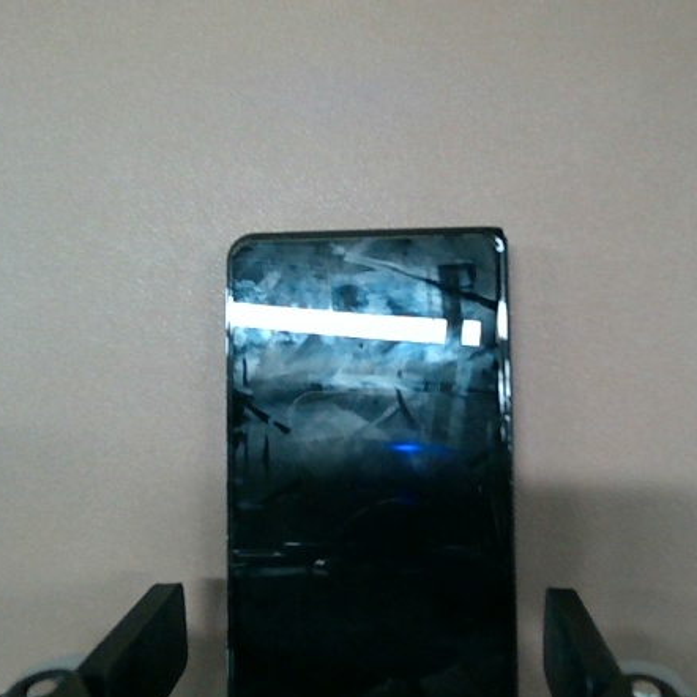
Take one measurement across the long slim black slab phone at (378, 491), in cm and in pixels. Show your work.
Real span ≈ 7.1 cm
Endpoints: (227, 493), (512, 491)
Span in pixels = sqrt((512 - 227)^2 + (493 - 491)^2) = 285 px
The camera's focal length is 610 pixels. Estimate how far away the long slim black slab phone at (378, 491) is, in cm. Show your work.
Depth = focal length * real span / span in pixels = 610 * 7.1 / 285 = 15.2 cm
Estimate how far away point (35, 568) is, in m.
0.163
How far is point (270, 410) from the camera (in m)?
0.153
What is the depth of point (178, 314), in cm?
16.5
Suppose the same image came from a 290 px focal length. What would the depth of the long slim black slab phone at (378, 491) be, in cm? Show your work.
Depth = focal length * real span / span in pixels = 290 * 7.1 / 285 = 7.2 cm
